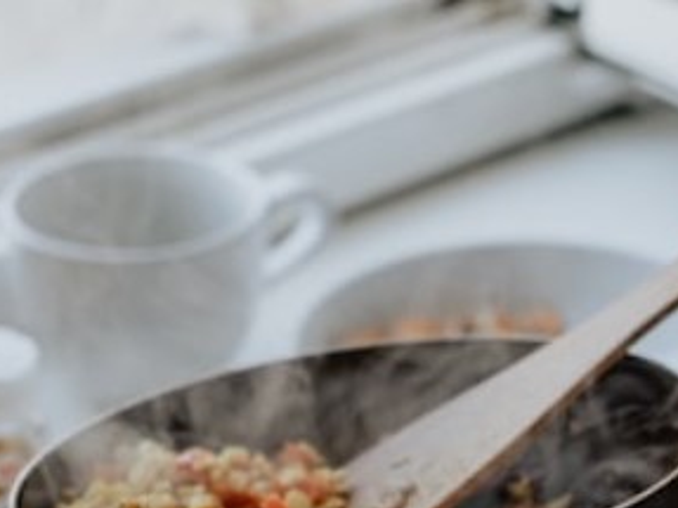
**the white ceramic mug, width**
about 0.13 metres

